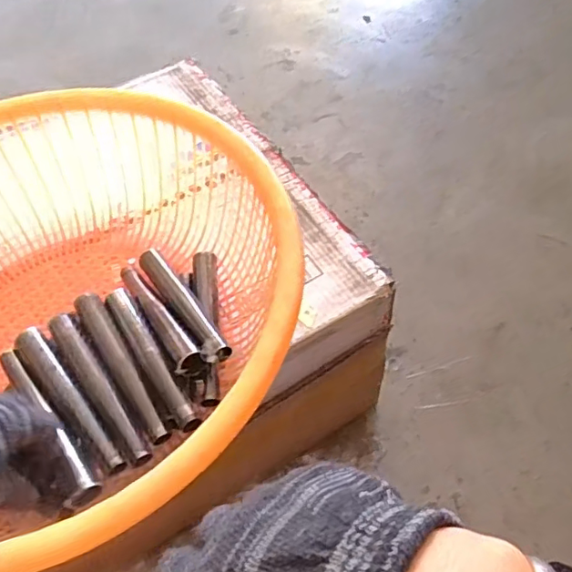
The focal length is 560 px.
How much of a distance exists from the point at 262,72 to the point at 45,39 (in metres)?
0.52

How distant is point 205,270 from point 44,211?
0.19 meters

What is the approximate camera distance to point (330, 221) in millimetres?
575

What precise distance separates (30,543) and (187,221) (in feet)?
1.08

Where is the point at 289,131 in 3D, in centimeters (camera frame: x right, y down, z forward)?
(0.6, -29.1, 104.8)

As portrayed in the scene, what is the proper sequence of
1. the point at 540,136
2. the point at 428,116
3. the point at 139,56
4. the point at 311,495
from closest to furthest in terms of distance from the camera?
the point at 311,495
the point at 540,136
the point at 428,116
the point at 139,56

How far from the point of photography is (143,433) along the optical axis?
1.381 feet

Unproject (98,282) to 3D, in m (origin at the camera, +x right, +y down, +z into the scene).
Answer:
(-0.182, -0.003, 0.540)

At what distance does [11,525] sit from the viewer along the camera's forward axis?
406mm

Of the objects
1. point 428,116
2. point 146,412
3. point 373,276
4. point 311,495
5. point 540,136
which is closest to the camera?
point 311,495

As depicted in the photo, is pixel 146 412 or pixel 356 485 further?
pixel 146 412

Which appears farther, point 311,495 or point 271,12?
point 271,12

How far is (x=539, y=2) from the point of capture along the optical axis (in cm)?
117.8

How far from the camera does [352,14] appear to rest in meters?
1.28

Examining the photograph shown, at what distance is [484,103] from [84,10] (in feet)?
3.07

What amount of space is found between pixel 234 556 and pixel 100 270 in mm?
392

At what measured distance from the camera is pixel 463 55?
1.12 m

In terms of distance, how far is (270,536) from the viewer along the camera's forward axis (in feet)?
0.70

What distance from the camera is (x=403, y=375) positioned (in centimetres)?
78.6

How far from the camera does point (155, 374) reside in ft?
1.45

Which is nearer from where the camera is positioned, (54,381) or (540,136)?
(54,381)

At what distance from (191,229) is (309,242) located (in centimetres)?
11.9

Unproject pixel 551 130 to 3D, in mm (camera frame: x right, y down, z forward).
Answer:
(441, -258, 923)
